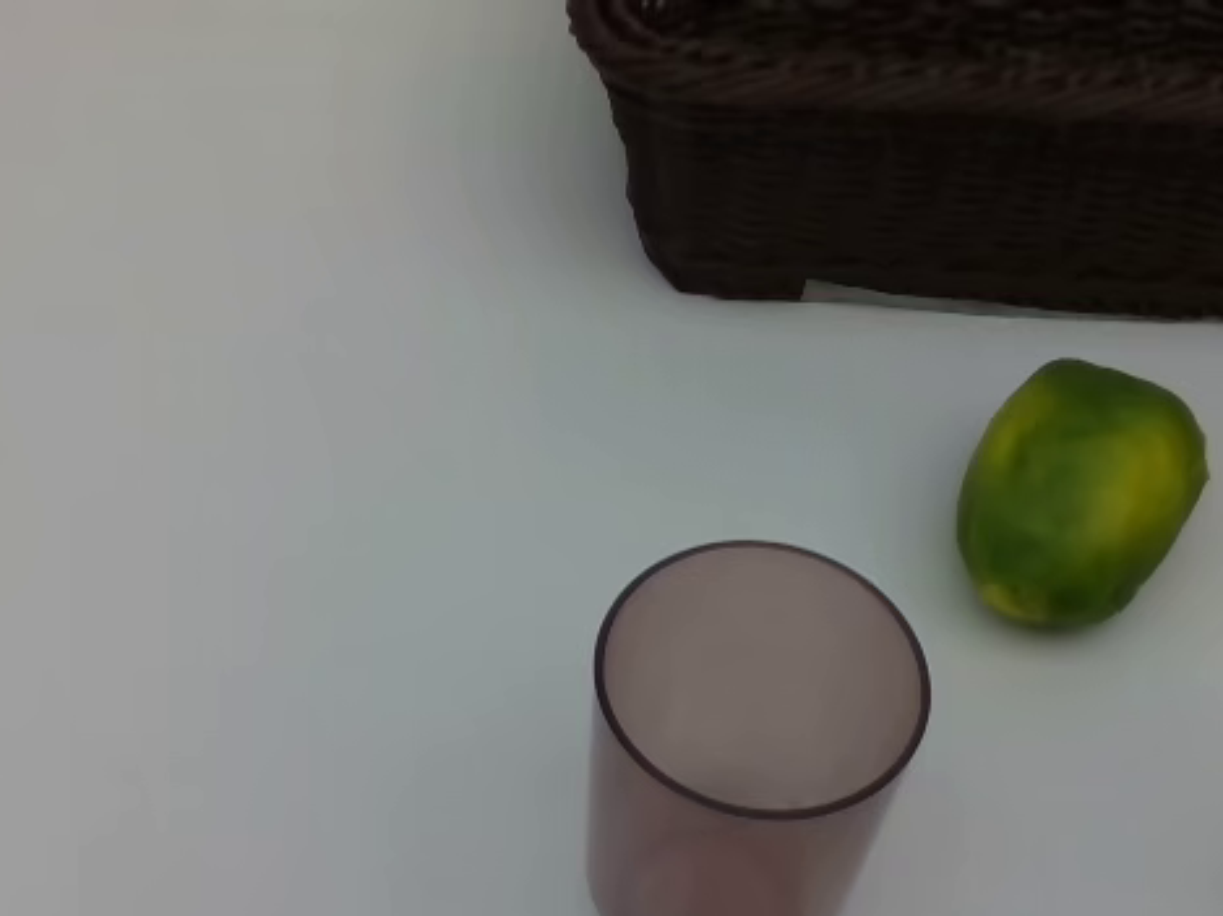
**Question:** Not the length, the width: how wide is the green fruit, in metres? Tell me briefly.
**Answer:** The green fruit: about 0.060 metres.

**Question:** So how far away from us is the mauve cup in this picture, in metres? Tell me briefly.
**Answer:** Around 0.386 metres.

